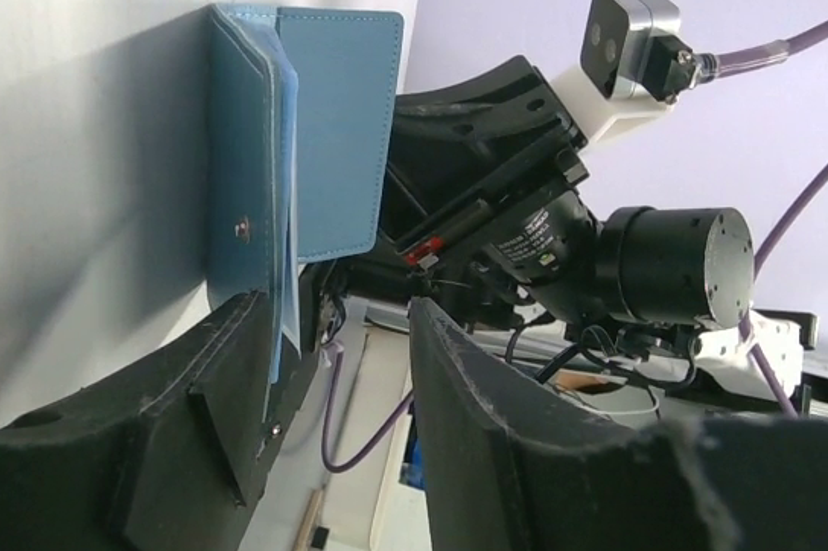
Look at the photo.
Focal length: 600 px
How far ahead of the fingertips, along the gripper's axis, is the holder near (x=318, y=125), in mm? A rough figure will do. Digits only.
Answer: 84
Which side of the fingers is the holder near (x=318, y=125) on, and how far over, in mm? A rough figure will do. Digits only. Use signs: + is right.
Answer: -10
